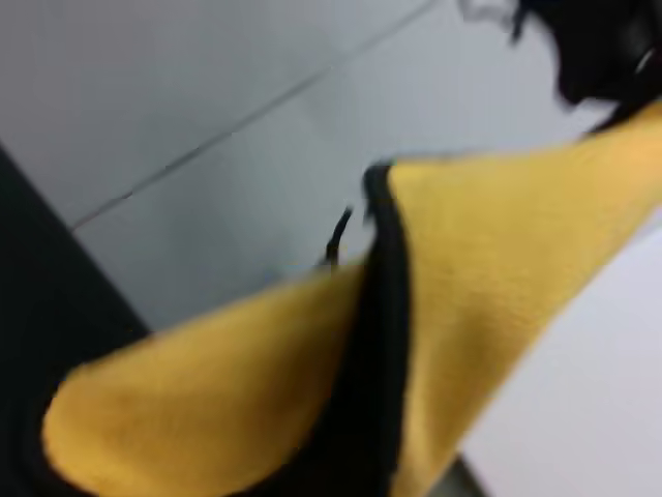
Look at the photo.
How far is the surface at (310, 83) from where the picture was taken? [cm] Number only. 62.0
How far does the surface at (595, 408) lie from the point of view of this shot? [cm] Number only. 65.6
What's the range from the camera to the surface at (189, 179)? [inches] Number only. 24.7
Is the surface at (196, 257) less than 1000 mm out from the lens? Yes
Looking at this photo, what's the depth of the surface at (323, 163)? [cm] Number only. 65.8
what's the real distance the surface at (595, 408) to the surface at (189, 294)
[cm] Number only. 44.2
